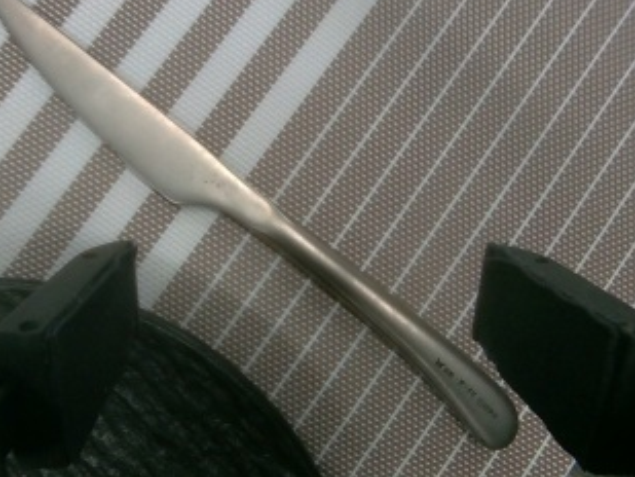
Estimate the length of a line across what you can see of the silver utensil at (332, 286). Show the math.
Physical span ≈ 21.8 cm
Opposite edges: (8, 32), (514, 429)
Span in pixels = √((514 − 8)² + (429 − 32)²) = 643 px
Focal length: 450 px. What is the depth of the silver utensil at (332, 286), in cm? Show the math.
Distance from the camera = focal length × physical span ÷ span in pixels = 450 × 21.8 ÷ 643 = 15.3 cm
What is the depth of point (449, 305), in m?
0.159
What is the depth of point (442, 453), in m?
0.158
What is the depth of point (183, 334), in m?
0.128
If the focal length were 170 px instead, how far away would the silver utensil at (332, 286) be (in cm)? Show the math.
Distance from the camera = focal length × physical span ÷ span in pixels = 170 × 21.8 ÷ 643 = 5.8 cm
